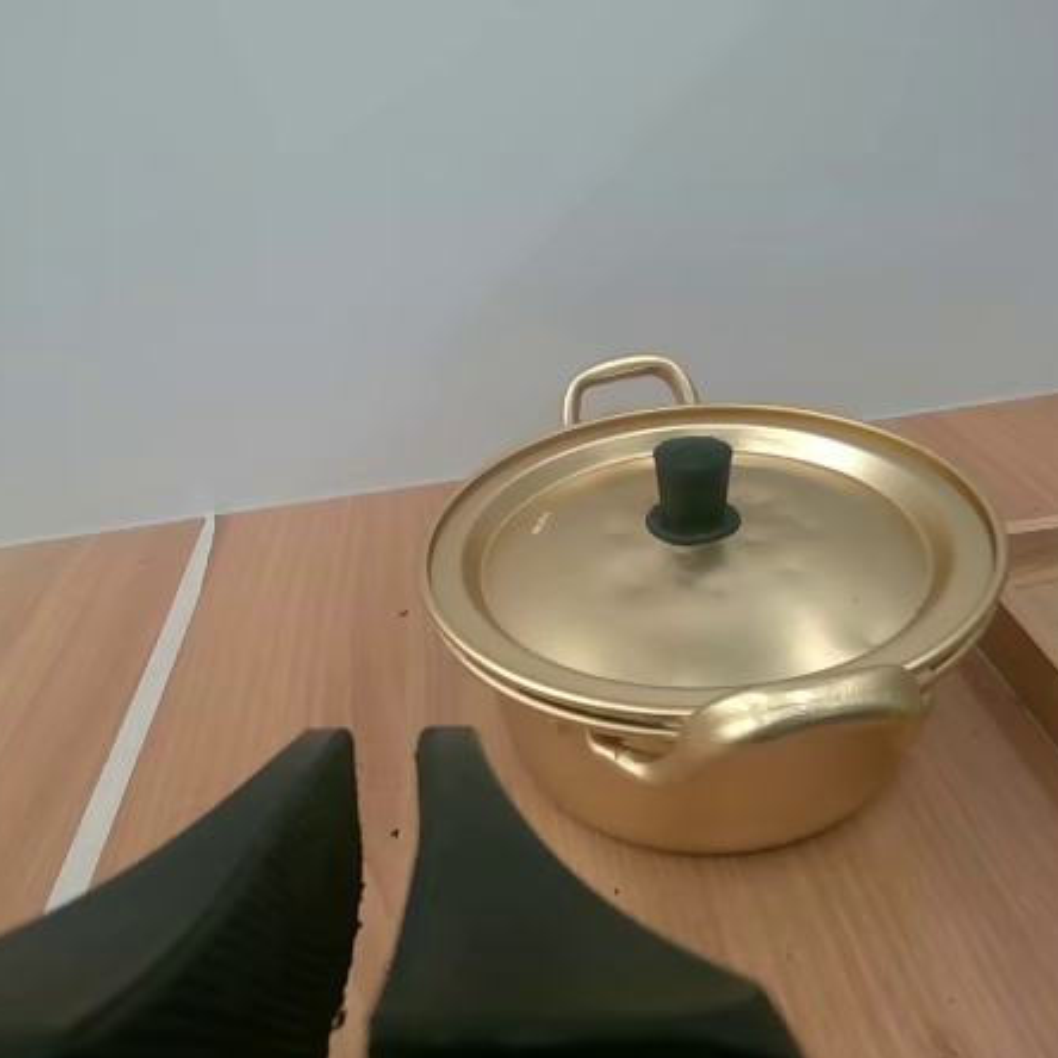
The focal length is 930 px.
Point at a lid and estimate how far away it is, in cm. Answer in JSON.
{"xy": [654, 561], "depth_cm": 27.0}
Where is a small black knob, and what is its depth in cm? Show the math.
Location: (696, 513)
Opposite edges: (693, 437), (693, 544)
Apparent size = 544 − 437 = 107 px
True size ≈ 3.1 cm
Distance = focal length × true size / apparent size = 930 × 3.1 / 107 = 26.9 cm
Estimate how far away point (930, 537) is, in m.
0.271
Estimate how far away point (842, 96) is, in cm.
40.4
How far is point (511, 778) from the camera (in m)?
0.312
